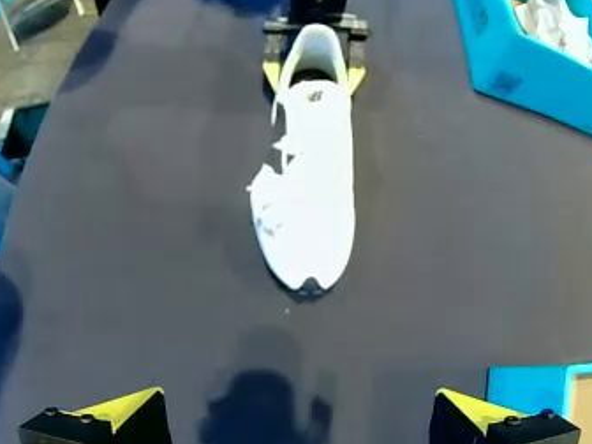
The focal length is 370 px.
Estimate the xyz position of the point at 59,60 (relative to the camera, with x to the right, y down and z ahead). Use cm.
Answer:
(-117.1, -83.8, 145.3)

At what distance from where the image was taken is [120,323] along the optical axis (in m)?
0.370

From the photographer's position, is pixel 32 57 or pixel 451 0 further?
pixel 32 57

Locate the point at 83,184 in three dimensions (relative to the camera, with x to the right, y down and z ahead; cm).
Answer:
(-27.3, -5.5, 42.2)

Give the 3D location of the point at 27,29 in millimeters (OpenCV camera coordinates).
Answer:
(-1573, -1196, 1548)

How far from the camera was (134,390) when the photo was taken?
0.346 metres

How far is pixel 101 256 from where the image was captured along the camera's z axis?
1.291 feet

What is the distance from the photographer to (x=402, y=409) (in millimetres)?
358

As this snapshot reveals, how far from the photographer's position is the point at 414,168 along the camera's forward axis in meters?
0.456

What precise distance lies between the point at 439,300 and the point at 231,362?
244 mm

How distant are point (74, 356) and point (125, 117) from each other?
0.315 metres

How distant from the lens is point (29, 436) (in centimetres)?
5.9

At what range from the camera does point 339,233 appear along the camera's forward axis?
1.178 feet

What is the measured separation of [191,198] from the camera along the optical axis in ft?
1.390

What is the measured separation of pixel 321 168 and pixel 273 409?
0.827 ft

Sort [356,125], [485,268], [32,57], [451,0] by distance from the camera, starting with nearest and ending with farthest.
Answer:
[485,268] < [356,125] < [451,0] < [32,57]

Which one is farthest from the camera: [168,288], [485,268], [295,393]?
[485,268]

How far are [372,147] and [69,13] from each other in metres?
2.082

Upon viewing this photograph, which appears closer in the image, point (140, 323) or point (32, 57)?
point (140, 323)

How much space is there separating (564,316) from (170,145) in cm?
57.6

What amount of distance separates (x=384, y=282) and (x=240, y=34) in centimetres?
41.9

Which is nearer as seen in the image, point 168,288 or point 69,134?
point 168,288

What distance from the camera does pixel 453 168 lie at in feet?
1.513
